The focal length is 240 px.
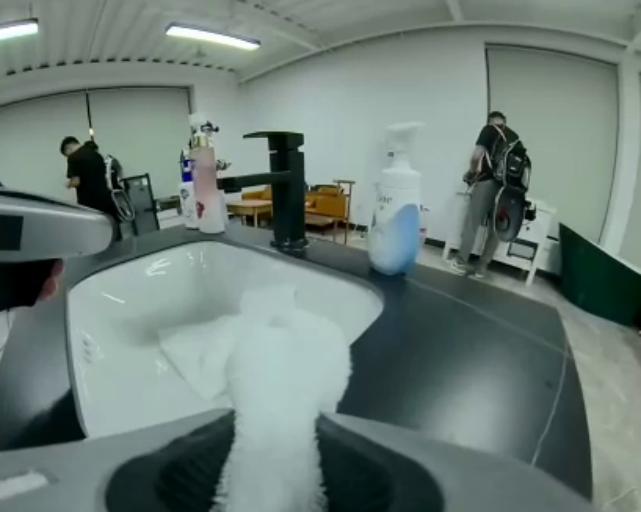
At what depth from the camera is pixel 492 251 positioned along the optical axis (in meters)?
2.07

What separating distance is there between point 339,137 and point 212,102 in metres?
2.47

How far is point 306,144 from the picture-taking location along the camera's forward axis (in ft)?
12.44

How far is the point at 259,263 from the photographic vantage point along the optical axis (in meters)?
0.36

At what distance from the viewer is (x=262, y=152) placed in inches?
170.28

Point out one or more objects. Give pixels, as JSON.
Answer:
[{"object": "towel", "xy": [276, 368]}]

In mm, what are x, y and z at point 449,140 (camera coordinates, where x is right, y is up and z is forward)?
(1540, 1383, 2673)

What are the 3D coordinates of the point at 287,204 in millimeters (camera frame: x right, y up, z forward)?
(-48, 79, 361)

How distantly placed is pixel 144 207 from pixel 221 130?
2.19 metres

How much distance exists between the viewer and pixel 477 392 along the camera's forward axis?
0.460 feet

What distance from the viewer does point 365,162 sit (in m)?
3.34

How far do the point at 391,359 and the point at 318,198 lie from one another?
3.20 meters

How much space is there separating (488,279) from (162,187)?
4812mm

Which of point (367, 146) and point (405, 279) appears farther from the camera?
point (367, 146)

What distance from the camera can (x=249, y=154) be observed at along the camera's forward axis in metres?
4.51

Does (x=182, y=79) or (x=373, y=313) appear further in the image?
(x=182, y=79)

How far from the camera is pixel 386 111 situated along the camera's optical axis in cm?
297.7
